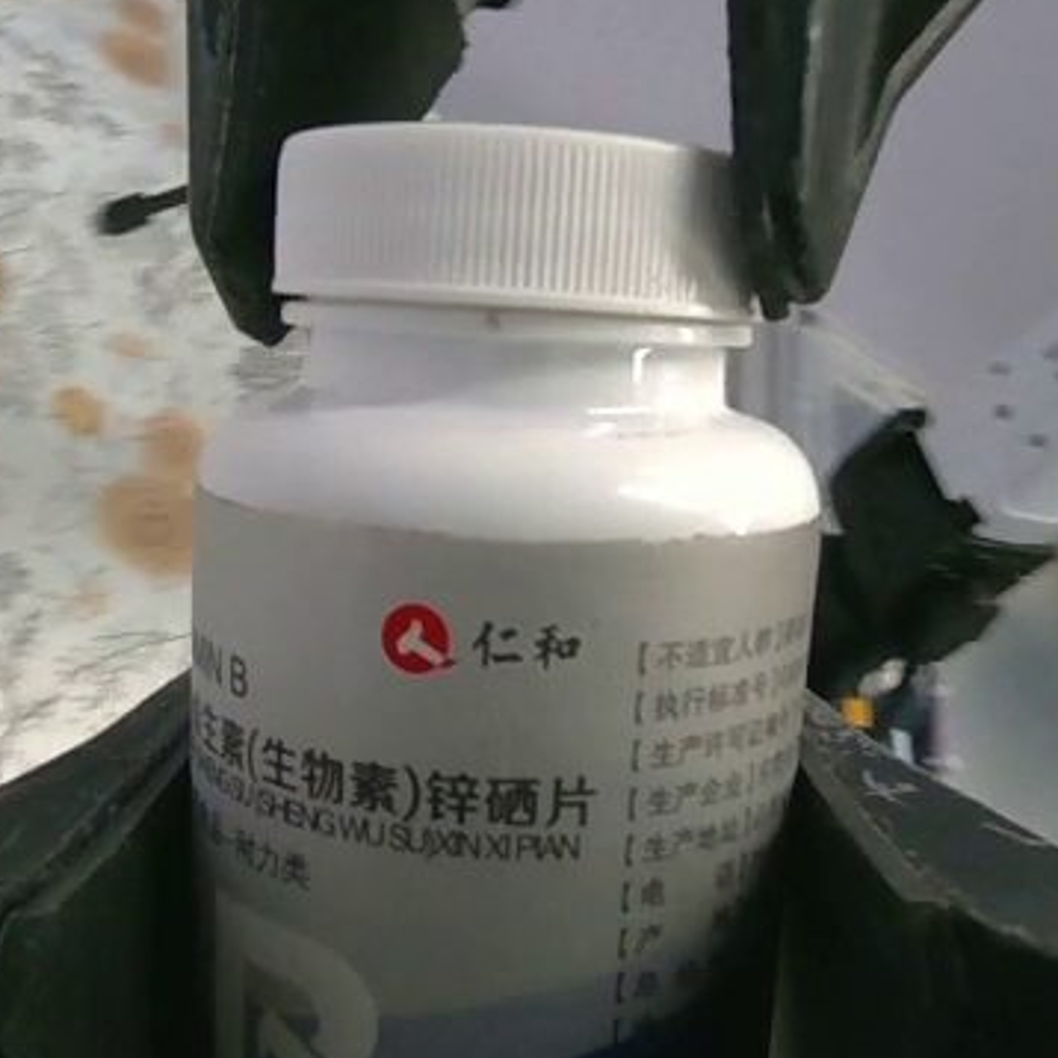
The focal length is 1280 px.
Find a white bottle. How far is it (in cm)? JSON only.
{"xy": [512, 536], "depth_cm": 8.4}
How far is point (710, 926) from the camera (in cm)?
9.5
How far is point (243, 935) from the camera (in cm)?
9.6
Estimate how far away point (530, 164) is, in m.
0.085
